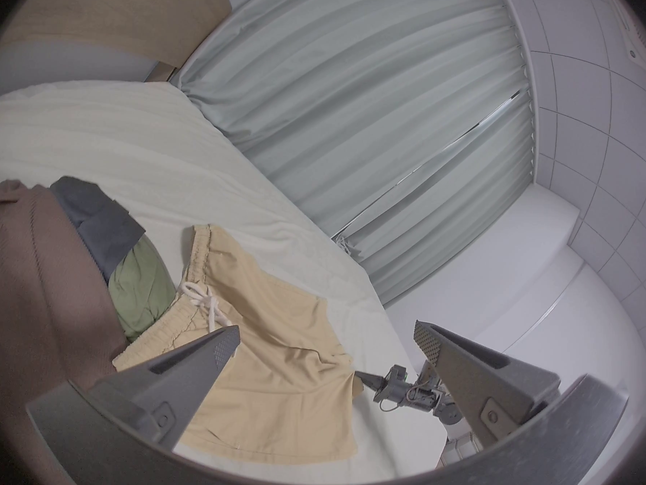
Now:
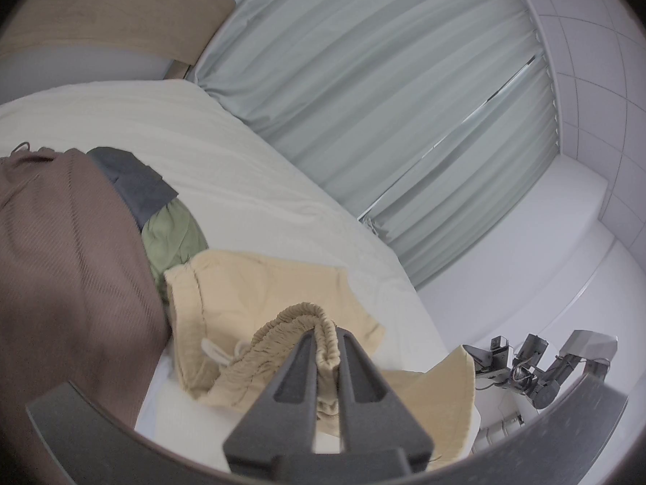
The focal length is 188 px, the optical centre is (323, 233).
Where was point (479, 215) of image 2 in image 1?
[450, 238]
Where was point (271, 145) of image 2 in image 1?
[250, 160]
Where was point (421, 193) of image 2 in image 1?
[395, 217]
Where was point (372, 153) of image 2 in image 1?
[350, 175]
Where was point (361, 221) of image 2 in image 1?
[334, 240]
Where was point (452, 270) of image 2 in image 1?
[422, 289]
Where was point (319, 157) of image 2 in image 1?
[297, 176]
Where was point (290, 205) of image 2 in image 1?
[262, 230]
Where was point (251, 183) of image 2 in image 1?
[224, 207]
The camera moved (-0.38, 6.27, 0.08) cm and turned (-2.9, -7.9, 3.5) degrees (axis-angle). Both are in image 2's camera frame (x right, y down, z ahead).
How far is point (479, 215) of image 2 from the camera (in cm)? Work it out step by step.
Match in image 1: (450, 238)
Lens distortion: too large to triangulate
Estimated depth ≈ 155.0 cm
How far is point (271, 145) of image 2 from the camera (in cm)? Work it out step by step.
Match in image 1: (250, 160)
Lens distortion: too large to triangulate
Estimated depth ≈ 101.5 cm
